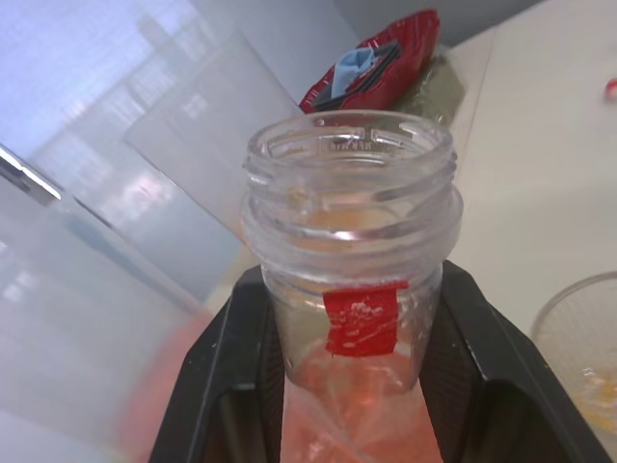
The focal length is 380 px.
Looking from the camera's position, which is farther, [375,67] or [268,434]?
[375,67]

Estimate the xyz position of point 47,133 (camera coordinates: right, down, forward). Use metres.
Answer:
(-0.447, -0.168, 0.644)

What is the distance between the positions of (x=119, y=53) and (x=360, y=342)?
0.832 metres

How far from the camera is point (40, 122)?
0.641 m

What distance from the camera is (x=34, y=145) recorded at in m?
0.632

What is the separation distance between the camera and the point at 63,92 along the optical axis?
0.663m

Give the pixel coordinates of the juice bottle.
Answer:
(349,241)

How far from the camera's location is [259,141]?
0.074 metres

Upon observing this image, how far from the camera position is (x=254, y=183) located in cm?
6.4

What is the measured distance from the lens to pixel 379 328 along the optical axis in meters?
0.063

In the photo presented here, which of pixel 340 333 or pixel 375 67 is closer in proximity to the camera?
pixel 340 333

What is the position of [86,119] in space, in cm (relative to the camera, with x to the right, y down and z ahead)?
(-40.0, -20.2, 67.7)

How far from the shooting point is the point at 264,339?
62 millimetres

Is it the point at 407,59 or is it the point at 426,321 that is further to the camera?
the point at 407,59

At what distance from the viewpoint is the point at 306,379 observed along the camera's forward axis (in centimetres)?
7.3

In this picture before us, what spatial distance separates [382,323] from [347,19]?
0.997 m

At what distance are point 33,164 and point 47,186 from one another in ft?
0.144
